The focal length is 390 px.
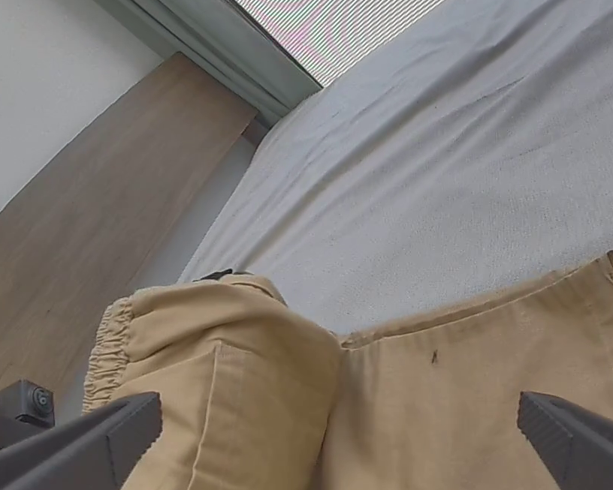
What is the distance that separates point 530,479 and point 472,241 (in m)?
0.191

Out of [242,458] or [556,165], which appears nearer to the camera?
[242,458]

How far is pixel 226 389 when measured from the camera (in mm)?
202

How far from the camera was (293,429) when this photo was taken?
23.3 cm

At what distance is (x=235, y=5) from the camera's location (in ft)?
3.984

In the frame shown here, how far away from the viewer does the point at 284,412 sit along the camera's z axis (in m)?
0.229

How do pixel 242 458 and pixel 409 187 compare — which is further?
pixel 409 187

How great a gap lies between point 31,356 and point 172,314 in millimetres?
860

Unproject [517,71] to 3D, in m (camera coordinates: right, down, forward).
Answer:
(0.252, -0.205, 0.399)

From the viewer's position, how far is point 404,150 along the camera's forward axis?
500 millimetres

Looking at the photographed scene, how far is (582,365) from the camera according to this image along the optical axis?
0.179m

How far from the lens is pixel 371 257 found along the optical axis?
1.362 ft

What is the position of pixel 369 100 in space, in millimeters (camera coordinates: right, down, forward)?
(131, -300, 773)

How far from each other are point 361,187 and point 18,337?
0.871 metres

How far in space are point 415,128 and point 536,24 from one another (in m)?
0.230

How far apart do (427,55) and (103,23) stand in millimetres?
1233

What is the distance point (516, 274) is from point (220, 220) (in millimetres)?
949

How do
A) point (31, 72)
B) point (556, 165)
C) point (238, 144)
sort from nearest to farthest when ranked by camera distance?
point (556, 165), point (31, 72), point (238, 144)

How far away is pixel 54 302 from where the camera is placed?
88.7 centimetres

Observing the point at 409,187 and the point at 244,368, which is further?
the point at 409,187

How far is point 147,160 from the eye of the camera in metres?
1.151

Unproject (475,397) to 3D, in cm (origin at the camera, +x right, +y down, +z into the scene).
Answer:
(10.4, 9.7, 22.5)

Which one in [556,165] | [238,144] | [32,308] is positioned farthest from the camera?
[238,144]
